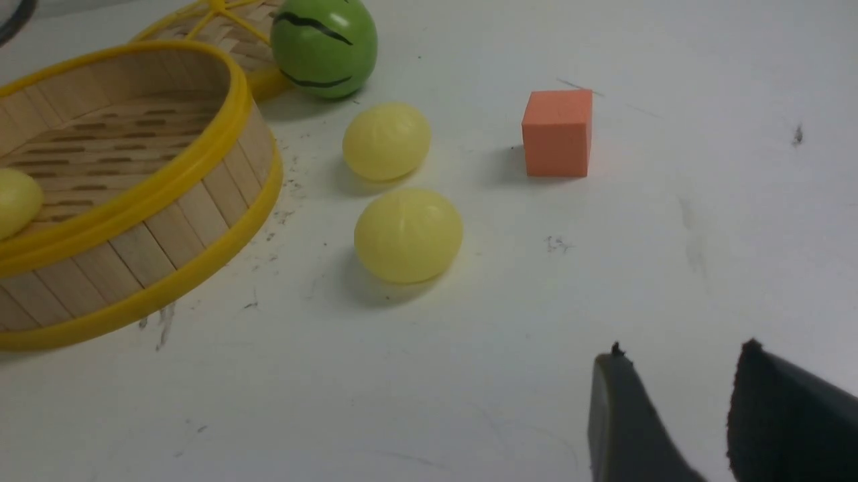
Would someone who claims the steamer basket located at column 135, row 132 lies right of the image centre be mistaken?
yes

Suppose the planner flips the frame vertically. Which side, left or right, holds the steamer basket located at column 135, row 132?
left

